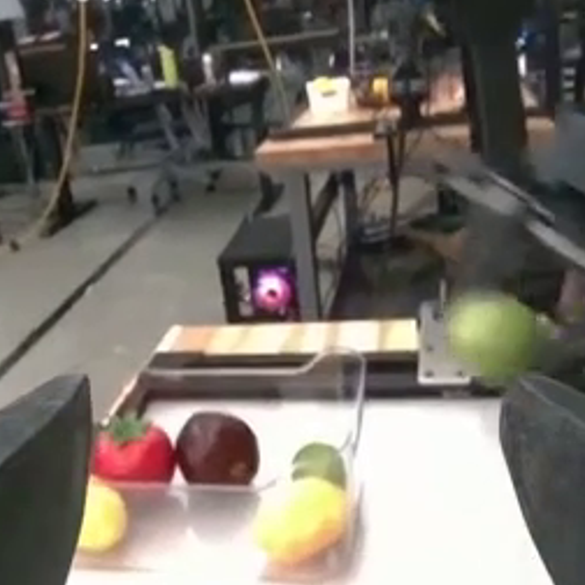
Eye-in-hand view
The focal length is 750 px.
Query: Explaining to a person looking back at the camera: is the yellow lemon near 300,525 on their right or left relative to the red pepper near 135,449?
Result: Left
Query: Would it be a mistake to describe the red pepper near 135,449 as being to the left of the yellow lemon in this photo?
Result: No
